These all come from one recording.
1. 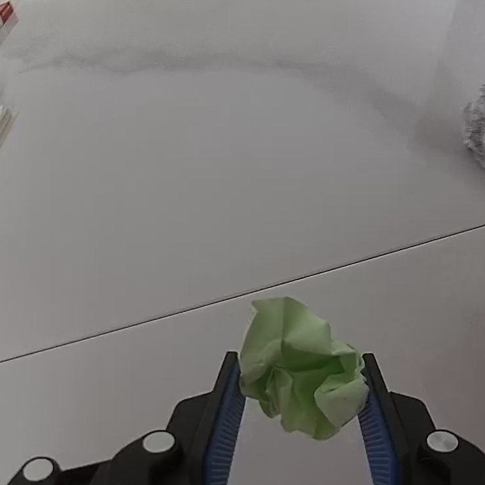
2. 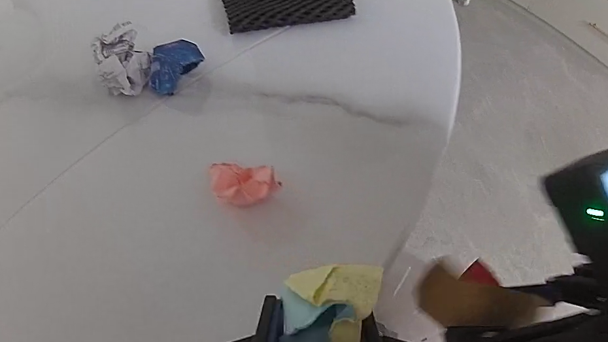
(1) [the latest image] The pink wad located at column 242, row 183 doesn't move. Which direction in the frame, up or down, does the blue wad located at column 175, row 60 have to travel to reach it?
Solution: down
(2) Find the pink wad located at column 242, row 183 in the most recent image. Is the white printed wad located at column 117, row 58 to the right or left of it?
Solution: left
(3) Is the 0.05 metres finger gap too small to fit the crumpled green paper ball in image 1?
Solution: no
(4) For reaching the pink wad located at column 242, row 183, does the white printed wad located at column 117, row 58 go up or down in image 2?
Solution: down
